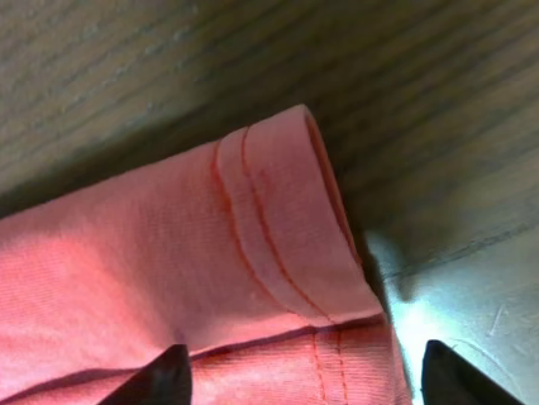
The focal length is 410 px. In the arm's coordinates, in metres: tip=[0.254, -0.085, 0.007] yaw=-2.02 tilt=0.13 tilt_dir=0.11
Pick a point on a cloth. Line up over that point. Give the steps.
Cloth: at (194, 255)
Going straight down, the gripper lands at: (304, 361)
Error right in the image ~ -0.023 m
Error up in the image ~ 0.030 m
Image right, in the arm's axes = (cos(yaw), sin(yaw)) = (cos(-2.02), sin(-2.02)) = (-0.434, -0.901)
Image up, in the arm's axes = (-sin(yaw), cos(yaw)) = (0.901, -0.434)
Move = error right * image right + error up * image up = -0.023 * (-0.434, -0.901) + 0.030 * (0.901, -0.434) = (0.037, 0.008) m
Target = tip + move = (0.254, -0.085) + (0.037, 0.008) = (0.291, -0.077) m
Distance to move = sqrt(0.037**2 + 0.008**2) = 0.038 m
Lined up before the move (within 0.02 m)? 0.038 >= 0.02, so no
